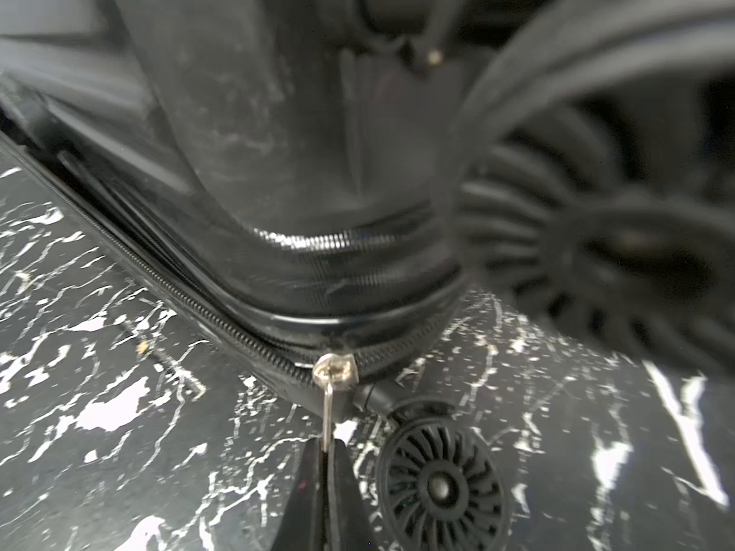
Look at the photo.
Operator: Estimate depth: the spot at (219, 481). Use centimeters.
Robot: 15.7
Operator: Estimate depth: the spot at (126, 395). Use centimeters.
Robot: 17.8
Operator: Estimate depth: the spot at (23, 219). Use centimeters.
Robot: 26.6
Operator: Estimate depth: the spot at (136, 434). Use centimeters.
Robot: 16.7
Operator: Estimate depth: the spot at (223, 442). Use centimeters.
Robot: 16.9
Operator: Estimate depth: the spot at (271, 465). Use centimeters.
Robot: 16.4
